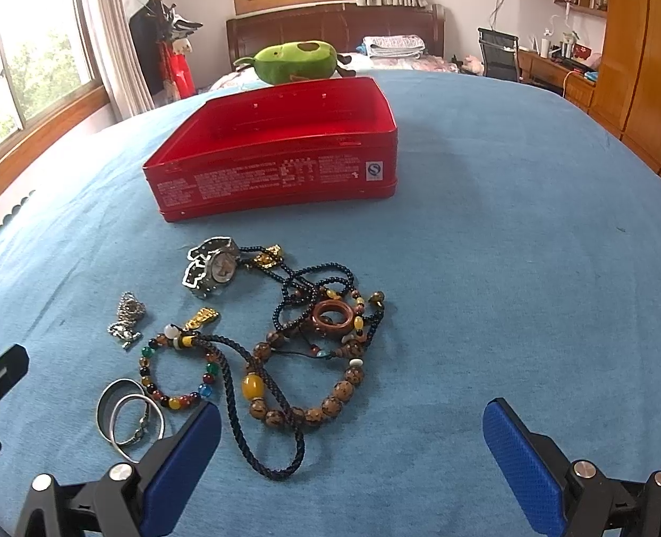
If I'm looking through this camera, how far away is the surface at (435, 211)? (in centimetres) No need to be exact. 29 centimetres
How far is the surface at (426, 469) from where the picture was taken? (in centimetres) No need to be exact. 14 centimetres
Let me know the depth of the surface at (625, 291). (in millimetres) 206 millimetres
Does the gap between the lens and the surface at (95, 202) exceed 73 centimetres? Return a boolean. false
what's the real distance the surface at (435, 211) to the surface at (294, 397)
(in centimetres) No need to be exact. 20 centimetres
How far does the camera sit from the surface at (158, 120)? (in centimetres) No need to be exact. 66 centimetres
